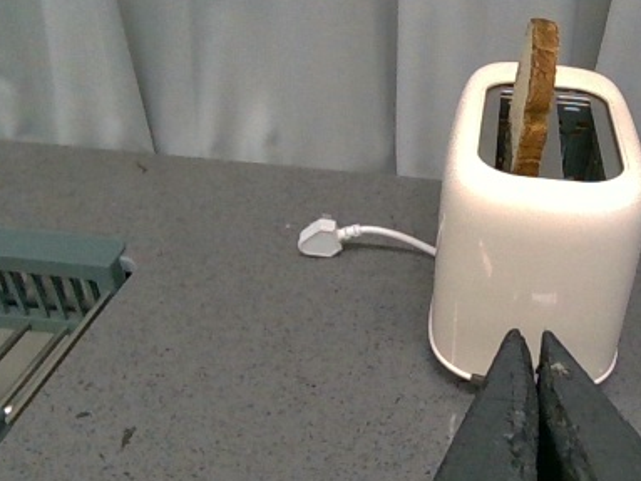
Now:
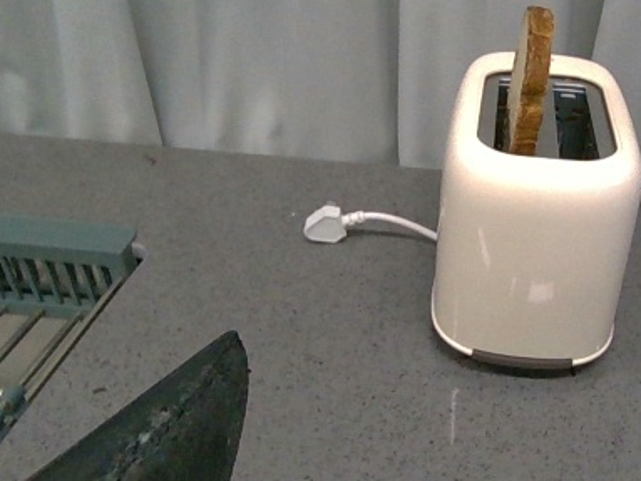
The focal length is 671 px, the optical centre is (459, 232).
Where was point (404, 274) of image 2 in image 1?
[401, 290]
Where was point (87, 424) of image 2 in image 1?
[69, 452]
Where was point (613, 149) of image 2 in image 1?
[619, 169]
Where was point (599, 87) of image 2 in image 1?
[605, 101]
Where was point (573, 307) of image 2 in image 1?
[576, 332]
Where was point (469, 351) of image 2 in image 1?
[467, 375]
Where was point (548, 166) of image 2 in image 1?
[551, 187]
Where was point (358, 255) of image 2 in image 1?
[354, 270]
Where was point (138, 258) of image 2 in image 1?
[126, 272]
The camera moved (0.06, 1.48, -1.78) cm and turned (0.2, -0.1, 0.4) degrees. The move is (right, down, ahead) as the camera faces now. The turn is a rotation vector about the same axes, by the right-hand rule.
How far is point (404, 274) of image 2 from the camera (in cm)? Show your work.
Match in image 1: (401, 290)
Lens distortion: small
Without the rotation = (401, 290) rotated by (-0.2, 0.1, -0.4) degrees = (403, 293)
Shift in y = 293 − 274 = 19 px
Pixels from centre = 293 − 232 = 61 px
Depth = (focal length × move down − pixels from centre × move ahead) / shift = (671 × 1.48 − 61 × (-1.78)) / 19 = (993.08 − (-108.58)) / 19 = 1101.66 / 19 = 58.0 cm
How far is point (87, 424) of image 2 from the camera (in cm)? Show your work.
Match in image 1: (69, 452)
Lens distortion: small
Without the rotation = (69, 452) rotated by (-0.2, 0.1, -0.4) degrees = (72, 457)
Shift in y = 457 − 424 = 33 px
Pixels from centre = 457 − 232 = 225 px
Depth = (focal length × move down − pixels from centre × move ahead) / shift = (671 × 1.48 − 225 × (-1.78)) / 33 = (993.08 − (-400.5)) / 33 = 1393.58 / 33 = 42.2 cm
